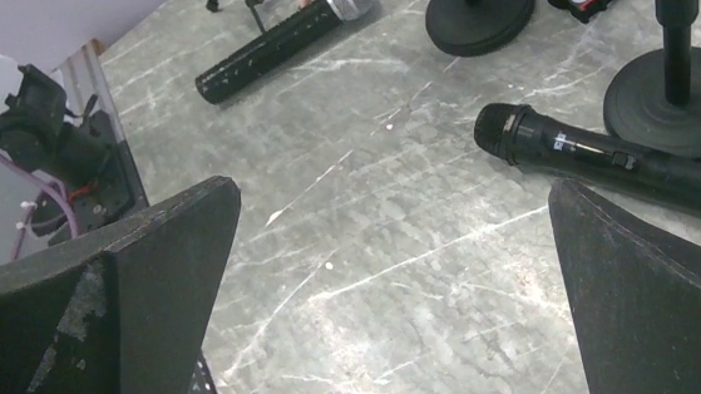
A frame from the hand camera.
How far laterally do the gripper fingers have to travel to be aligned with the point at pixel x=653, y=178?
=> 6.7 inches right
What's the approach distance from the fingertips to the point at pixel x=653, y=178?
=> 5.0 inches
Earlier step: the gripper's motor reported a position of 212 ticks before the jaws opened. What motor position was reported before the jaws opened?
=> 212 ticks
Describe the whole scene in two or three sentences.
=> Two dark gripper jaws reach in over a grey, marble-patterned surface with pale veins. Beyond them are two black handheld microphones, one with a silvery end, along with round black bases. On the left is a dark device with purplish cables.
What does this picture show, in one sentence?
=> It shows an open gripper above a grey marbled surface with black microphones and round black bases on it.
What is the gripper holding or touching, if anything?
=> Nothing; its jaws are empty
